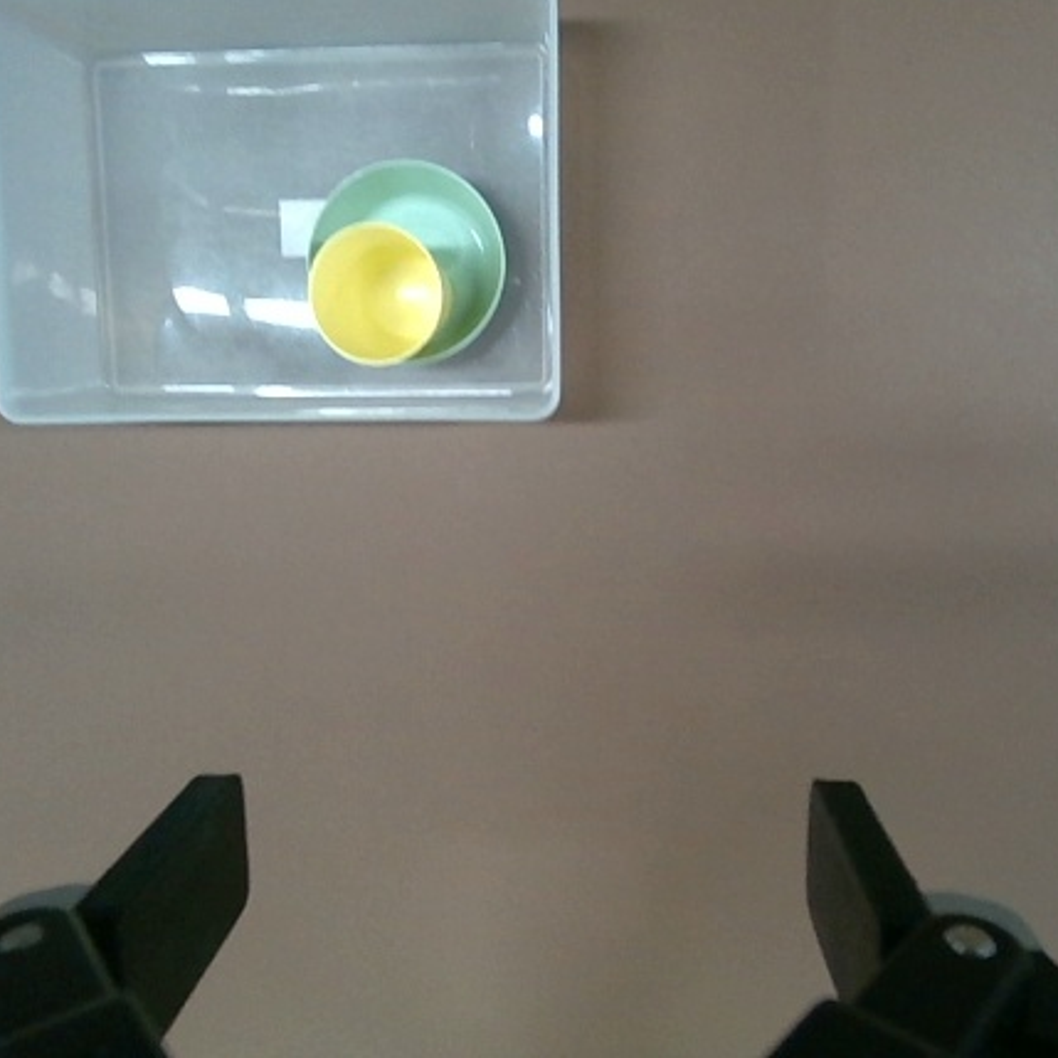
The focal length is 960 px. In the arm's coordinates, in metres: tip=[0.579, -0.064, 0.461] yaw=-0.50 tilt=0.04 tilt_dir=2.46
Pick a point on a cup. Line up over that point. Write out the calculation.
Cup: at (381, 294)
Going straight down, the gripper lands at: (603, 514)
Error right in the image ≈ -0.123 m
Error up in the image ≈ 0.138 m
Image right, in the arm's axes = (cos(yaw), sin(yaw)) = (cos(-0.50), sin(-0.50)) = (0.878, -0.479)
Image up, in the arm's axes = (-sin(yaw), cos(yaw)) = (0.479, 0.878)
Move = error right · image right + error up · image up = -0.123 · (0.878, -0.479) + 0.138 · (0.479, 0.878) = (-0.042, 0.180) m
New position = tip + move = (0.579, -0.064) + (-0.042, 0.180) = (0.537, 0.116) m
Length of the move = √((-0.042)² + 0.180²) = 0.185 m
Already lined up (within 0.02 m)? 0.185 ≥ 0.02, so no
